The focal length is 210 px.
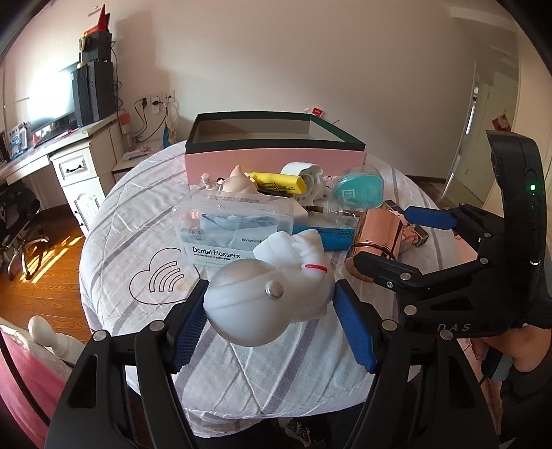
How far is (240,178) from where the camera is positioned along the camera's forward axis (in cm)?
19.2

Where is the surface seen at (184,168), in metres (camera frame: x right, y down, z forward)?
(-0.141, -0.097, 0.317)

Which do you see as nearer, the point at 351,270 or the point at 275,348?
the point at 275,348

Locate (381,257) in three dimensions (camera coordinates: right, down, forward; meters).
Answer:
(0.075, 0.021, 0.130)

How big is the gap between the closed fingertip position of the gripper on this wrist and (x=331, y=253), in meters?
0.088

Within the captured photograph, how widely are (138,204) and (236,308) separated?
220mm

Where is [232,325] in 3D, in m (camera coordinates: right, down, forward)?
(-0.017, 0.043, 0.086)

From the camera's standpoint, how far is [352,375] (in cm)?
11.0

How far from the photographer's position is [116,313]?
127 millimetres

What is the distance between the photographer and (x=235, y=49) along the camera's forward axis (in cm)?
101.0

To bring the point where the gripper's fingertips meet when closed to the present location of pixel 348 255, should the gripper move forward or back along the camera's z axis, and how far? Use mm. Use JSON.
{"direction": "forward", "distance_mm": 39}

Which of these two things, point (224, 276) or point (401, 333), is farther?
point (224, 276)

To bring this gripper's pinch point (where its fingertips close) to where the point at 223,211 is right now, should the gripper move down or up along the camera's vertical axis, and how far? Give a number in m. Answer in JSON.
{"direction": "up", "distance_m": 0.046}

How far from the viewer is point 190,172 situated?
0.271 metres

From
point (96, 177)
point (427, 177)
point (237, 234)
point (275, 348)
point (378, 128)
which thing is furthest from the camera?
point (427, 177)

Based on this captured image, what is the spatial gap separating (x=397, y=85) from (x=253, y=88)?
137.2 cm

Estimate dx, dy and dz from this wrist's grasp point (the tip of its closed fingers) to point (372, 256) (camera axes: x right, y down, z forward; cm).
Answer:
(7.0, -1.5, 0.4)

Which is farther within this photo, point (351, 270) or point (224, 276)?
point (351, 270)

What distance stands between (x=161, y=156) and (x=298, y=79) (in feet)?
4.416

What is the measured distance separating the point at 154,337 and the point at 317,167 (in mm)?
225

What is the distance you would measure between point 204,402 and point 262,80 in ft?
5.140

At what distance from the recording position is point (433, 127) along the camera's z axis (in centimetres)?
176.1

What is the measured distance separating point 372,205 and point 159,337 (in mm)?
272

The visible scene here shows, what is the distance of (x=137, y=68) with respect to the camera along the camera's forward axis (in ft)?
2.879

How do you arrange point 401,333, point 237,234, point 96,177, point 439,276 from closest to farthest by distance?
point 401,333 → point 439,276 → point 237,234 → point 96,177

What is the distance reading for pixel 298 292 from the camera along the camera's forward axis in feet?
0.312

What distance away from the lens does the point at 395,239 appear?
0.516 feet
